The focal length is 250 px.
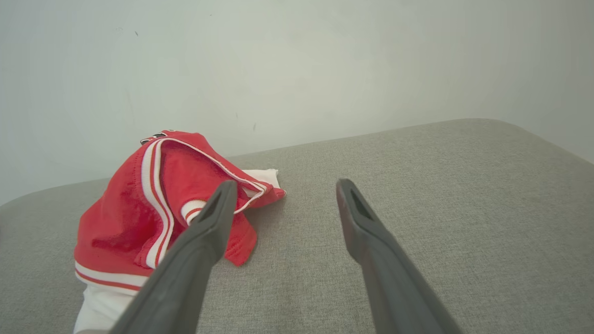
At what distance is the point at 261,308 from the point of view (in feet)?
0.62

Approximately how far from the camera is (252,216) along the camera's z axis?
28.3 centimetres

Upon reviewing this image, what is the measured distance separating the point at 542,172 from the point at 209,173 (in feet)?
1.17

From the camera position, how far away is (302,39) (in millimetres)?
521

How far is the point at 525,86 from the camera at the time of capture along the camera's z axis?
53.6 centimetres

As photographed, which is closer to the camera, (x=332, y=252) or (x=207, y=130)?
(x=332, y=252)

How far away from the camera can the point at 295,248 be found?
232 mm

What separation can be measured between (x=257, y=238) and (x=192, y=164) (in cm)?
9.6

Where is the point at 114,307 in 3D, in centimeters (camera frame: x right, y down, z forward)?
(-14.8, 11.4, 19.0)

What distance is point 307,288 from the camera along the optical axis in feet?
0.64

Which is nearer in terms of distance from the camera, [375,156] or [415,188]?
[415,188]

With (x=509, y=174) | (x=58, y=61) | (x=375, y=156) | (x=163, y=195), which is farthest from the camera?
(x=58, y=61)

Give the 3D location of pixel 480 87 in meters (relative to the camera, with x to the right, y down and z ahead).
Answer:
(0.401, -0.173, 0.544)

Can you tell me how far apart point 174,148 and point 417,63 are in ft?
1.69

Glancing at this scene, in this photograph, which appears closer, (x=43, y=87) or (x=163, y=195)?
(x=163, y=195)

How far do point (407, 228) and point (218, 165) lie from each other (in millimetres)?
188

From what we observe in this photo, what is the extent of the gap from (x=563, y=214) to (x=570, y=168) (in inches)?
3.86

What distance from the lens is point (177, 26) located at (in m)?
0.52

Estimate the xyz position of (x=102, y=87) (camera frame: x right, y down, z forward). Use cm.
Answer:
(-45.4, -18.5, 57.5)

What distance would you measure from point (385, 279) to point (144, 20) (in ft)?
2.14

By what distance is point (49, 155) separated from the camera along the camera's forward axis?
0.66 m

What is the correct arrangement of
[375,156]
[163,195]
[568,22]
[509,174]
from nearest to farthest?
[163,195] → [509,174] → [375,156] → [568,22]

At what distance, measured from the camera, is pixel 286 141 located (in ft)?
2.02
